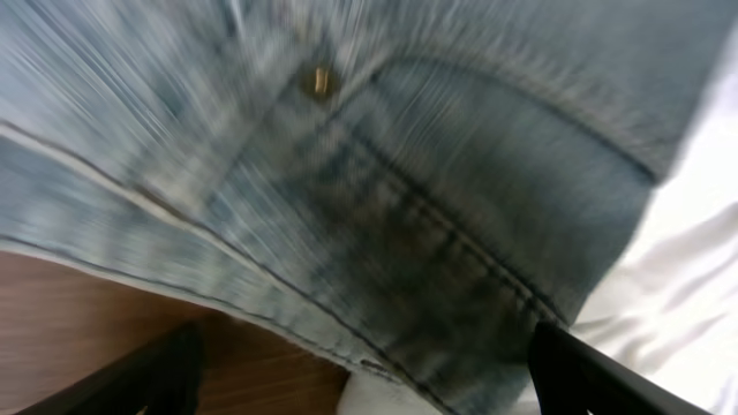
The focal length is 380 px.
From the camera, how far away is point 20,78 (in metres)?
0.078

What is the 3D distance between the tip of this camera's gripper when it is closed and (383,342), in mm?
22

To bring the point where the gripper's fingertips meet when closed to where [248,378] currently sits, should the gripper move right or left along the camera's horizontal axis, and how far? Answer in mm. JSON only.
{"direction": "left", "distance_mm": 35}

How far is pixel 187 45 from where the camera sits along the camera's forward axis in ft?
0.290

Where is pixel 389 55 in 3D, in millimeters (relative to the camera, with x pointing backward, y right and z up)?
(-106, 5, 43)

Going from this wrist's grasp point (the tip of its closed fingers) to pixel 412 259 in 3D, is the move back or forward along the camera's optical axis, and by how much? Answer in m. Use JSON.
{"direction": "forward", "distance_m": 0.019}

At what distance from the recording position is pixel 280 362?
0.371 ft

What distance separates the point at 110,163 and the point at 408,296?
0.087 meters

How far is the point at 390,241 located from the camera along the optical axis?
113mm

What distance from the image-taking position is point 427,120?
4.46 inches

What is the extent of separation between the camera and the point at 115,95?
0.084m

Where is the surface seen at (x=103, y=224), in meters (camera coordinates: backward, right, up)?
(-0.089, -0.064, -0.004)

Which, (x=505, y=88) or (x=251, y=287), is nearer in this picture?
(x=251, y=287)

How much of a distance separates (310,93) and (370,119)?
0.059 ft

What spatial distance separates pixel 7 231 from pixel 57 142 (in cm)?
2.2

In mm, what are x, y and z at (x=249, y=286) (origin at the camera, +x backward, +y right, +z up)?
(-103, -33, -21)

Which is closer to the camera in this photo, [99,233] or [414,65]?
[99,233]

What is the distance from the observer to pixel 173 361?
81 millimetres

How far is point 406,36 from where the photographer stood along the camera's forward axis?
10.7 cm

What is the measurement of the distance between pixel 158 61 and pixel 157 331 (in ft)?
0.221

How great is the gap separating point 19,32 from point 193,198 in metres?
0.047

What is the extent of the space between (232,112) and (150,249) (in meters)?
0.040

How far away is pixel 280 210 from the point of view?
0.105m

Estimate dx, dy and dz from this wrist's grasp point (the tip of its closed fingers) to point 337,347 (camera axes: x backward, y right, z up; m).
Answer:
(-0.019, -0.009, -0.009)
